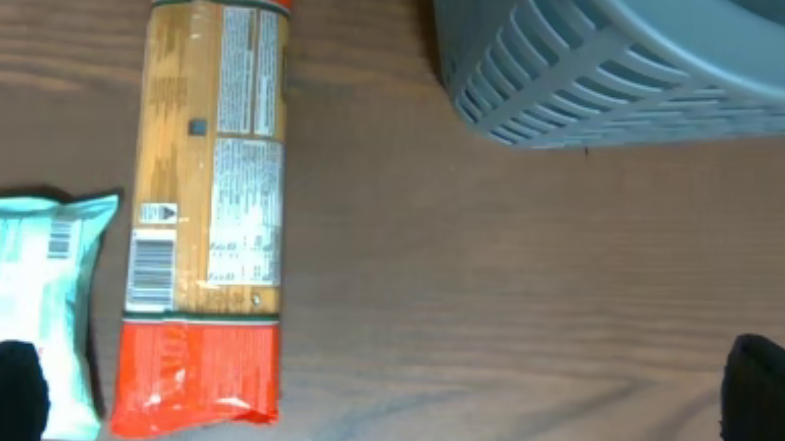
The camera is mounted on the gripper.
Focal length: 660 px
Would shoving the teal packet seen at [33, 236] rightward bring it closer to the middle of the picture?
=> Yes.
If columns are counted from the image's left edge, is the orange-ended packet seen at [200, 328]'s column number minus the teal packet seen at [33, 236]'s positive or negative?
=> Positive.
Which of the teal packet seen at [33, 236] or the orange-ended packet seen at [200, 328] sits with a smaller gap to the image's lower border?
=> The orange-ended packet.
Say someone nudges the orange-ended packet seen at [200, 328] straight away from the middle of the picture. Would it slide right or left?
=> Left.
